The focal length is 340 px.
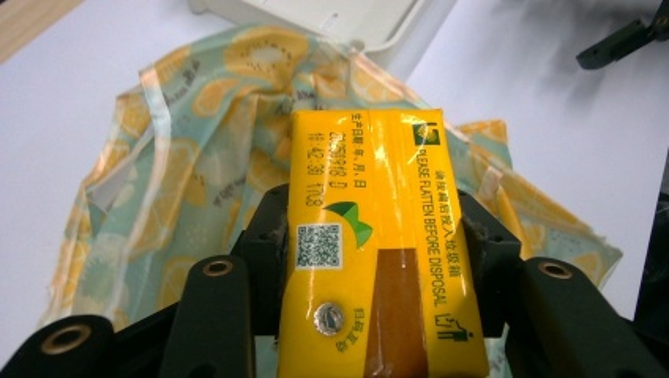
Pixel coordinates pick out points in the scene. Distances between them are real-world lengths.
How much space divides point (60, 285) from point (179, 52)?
0.160 meters

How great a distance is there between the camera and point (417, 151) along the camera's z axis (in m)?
0.088

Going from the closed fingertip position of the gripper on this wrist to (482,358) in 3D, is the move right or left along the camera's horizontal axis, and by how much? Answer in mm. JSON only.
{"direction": "right", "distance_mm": 19}

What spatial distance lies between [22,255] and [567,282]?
293 mm

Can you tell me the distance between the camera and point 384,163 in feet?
0.282

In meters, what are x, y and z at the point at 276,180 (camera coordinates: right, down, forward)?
(-0.040, -0.006, 0.239)

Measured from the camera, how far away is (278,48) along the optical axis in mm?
188

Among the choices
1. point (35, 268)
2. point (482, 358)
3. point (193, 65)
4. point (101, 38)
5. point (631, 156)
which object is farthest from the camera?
point (101, 38)

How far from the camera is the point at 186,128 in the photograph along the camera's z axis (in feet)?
0.488

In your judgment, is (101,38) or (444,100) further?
(101,38)

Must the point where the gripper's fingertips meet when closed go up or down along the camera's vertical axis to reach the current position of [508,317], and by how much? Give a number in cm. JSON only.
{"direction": "down", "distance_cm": 2.1}

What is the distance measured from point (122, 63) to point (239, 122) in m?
0.193

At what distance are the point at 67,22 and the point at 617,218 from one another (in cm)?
47.4

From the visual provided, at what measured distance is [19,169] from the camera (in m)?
0.246

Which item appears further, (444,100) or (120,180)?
(444,100)

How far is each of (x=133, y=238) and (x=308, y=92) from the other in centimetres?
11.7

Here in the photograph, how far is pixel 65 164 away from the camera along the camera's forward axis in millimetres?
248

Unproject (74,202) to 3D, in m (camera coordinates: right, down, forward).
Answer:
(-0.164, 0.008, 0.215)

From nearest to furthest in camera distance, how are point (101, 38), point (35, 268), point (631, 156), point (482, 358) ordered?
point (482, 358)
point (35, 268)
point (631, 156)
point (101, 38)

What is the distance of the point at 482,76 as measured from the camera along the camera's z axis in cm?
28.6

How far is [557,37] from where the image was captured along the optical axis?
305mm

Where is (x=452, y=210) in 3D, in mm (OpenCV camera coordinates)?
(28, 5, 82)

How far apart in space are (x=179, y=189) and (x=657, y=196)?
0.313 m

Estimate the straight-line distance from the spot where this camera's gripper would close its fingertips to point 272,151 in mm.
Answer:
123

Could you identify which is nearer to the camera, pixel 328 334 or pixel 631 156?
pixel 328 334

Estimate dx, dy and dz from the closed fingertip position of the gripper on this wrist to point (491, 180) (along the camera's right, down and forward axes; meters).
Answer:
(0.066, -0.012, 0.052)

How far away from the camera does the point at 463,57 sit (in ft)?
0.963
